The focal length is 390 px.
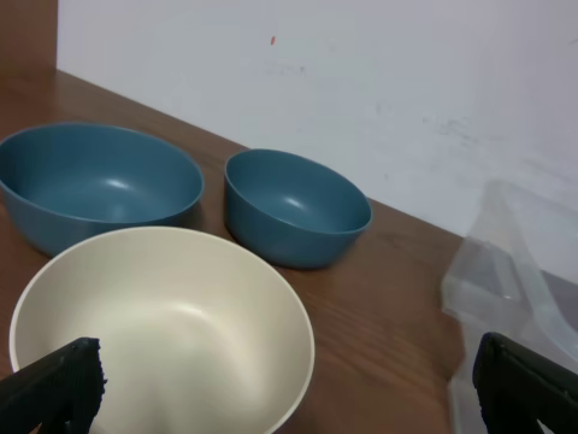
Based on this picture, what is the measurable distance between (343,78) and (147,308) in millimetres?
407

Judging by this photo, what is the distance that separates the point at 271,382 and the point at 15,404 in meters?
0.208

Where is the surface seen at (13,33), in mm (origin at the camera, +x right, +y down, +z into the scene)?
(-399, -266, 553)

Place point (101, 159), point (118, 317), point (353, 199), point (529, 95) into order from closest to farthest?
point (118, 317)
point (101, 159)
point (353, 199)
point (529, 95)

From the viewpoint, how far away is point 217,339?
28.9cm

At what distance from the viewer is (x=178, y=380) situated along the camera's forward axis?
25.6 centimetres

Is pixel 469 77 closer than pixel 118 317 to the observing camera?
No

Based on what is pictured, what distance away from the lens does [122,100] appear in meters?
0.628

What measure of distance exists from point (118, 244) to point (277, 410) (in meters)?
0.154

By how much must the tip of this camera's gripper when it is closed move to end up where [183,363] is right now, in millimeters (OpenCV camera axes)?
(-70, 67, 172)

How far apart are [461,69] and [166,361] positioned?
1.591 feet

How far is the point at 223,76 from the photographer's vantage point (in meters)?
0.585

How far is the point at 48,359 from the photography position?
3.06 inches

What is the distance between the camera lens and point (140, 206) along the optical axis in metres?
0.399

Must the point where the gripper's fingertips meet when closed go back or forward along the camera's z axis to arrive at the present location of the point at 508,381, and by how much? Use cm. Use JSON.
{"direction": "back", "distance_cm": 2.1}

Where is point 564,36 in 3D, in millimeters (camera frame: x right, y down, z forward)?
(327, -214, 467)

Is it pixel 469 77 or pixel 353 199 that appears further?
pixel 469 77

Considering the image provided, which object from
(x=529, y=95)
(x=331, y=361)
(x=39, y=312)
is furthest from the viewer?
(x=529, y=95)

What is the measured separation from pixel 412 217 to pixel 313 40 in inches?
11.74

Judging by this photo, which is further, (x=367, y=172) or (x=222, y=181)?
(x=367, y=172)

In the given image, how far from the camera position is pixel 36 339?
0.212 meters

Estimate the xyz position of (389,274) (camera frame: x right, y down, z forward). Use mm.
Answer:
(116, 66, 455)

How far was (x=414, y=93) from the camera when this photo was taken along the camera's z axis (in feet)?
1.744

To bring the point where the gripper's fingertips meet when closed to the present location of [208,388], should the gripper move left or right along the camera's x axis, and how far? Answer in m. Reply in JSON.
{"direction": "left", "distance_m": 0.050}

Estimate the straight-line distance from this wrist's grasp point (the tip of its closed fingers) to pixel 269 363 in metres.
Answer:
0.184

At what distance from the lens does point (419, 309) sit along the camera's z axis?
41.9 centimetres

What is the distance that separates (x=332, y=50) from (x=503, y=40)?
21.1cm
